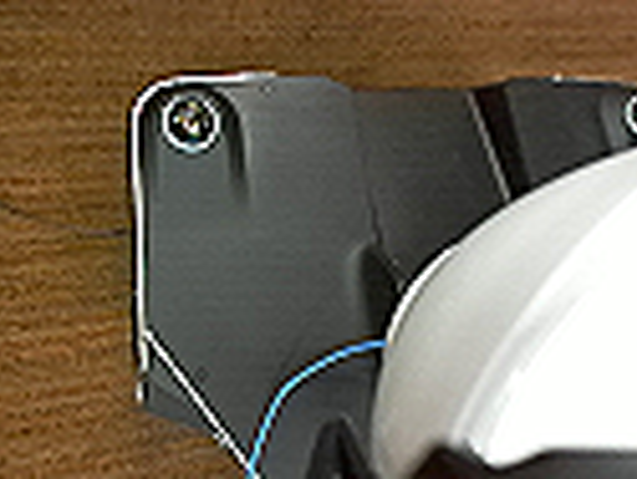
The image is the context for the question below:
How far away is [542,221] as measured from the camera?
0.16 meters

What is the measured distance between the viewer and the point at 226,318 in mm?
410

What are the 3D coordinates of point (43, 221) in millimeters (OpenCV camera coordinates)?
(-324, -21, 525)

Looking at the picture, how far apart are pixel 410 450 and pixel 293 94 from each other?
15.72 inches

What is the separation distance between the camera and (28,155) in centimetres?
55.9

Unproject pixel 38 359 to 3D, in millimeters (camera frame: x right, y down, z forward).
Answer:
(-326, 140, 519)

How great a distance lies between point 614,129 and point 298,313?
46.3cm

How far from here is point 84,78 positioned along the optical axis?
571mm

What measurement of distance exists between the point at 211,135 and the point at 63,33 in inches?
13.29

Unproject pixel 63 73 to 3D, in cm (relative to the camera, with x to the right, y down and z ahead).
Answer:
(-33.2, -21.6, 58.3)

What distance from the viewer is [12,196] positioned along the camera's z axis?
1.787ft

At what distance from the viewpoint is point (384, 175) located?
53.6 cm

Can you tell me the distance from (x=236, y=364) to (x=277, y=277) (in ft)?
0.28

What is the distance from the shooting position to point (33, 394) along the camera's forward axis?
1.724 feet

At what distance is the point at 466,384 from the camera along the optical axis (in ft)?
0.50

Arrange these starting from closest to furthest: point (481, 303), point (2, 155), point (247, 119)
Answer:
point (481, 303)
point (247, 119)
point (2, 155)

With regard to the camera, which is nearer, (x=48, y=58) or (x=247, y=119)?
(x=247, y=119)

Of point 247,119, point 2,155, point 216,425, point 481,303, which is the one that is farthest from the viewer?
point 2,155

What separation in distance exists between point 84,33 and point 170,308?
0.43 m

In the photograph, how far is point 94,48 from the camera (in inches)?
22.99

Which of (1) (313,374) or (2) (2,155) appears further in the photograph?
(2) (2,155)

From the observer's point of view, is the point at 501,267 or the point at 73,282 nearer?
the point at 501,267

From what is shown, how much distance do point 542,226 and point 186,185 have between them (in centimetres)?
34.6
